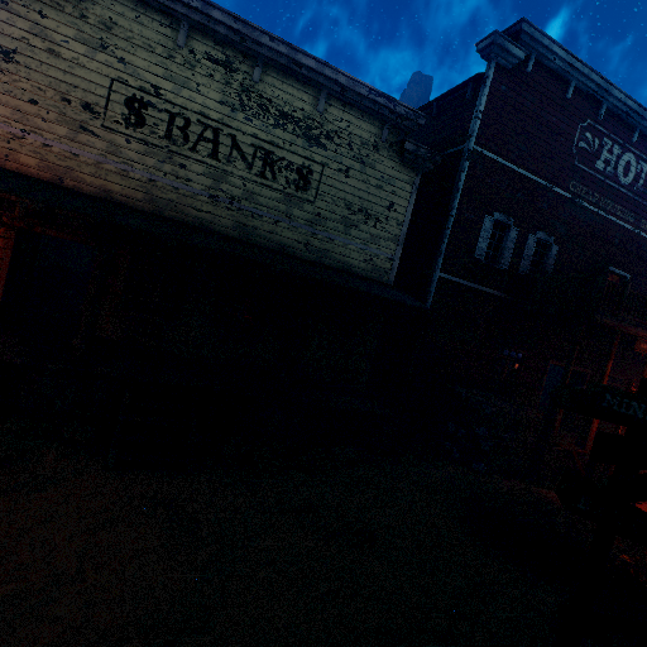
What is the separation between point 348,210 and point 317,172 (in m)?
1.26

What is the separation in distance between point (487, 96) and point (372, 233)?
5.72m

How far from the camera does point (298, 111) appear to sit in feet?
33.1

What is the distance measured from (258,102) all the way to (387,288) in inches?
217

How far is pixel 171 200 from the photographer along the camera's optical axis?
9346mm

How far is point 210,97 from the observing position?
30.6ft

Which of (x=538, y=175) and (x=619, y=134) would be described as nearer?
(x=538, y=175)

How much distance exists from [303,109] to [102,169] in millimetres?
4898

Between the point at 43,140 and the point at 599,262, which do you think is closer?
the point at 43,140

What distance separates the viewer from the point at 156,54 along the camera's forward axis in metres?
8.84

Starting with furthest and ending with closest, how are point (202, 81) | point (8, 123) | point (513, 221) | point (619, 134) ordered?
point (619, 134), point (513, 221), point (202, 81), point (8, 123)

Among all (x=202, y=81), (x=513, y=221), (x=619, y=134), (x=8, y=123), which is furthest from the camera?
(x=619, y=134)

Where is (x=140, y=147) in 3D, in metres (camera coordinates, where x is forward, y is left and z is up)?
(9.00, 4.00, 3.88)

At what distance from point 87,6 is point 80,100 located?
1.82 m

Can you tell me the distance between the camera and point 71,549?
4.54 meters

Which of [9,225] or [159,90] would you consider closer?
[9,225]

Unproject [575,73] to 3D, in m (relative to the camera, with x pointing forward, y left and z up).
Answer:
(12.94, -8.27, 8.17)

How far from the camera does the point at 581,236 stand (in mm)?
14396

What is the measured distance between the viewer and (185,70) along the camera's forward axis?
907 centimetres

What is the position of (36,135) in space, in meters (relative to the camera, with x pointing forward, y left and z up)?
(8.30, 5.78, 3.78)

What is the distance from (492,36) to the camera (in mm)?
11656

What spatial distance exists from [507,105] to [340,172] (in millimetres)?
6230

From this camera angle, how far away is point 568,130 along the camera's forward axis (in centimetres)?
1344
